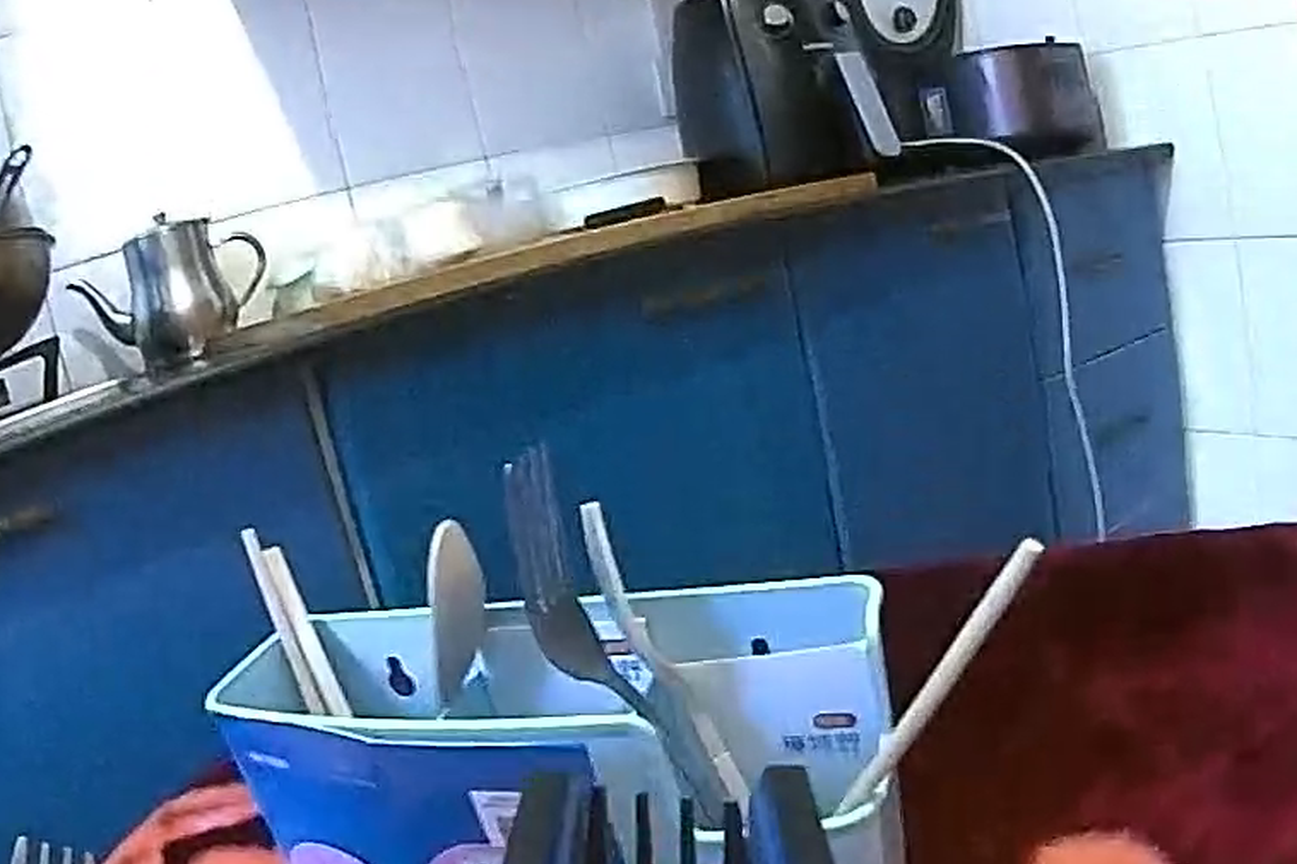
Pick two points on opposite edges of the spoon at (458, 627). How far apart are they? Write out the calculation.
True size: about 4.9 cm
Opposite edges: (450, 520), (463, 687)
Apparent size = sqrt((463 - 450)^2 + (687 - 520)^2) = 168 px
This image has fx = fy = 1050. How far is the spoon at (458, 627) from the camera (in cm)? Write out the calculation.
Depth = focal length * true size / apparent size = 1050 * 4.9 / 168 = 30.6 cm
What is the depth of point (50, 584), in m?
0.626
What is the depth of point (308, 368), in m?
0.721
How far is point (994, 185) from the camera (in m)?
1.136
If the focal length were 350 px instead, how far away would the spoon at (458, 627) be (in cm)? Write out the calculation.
Depth = focal length * true size / apparent size = 350 * 4.9 / 168 = 10.2 cm
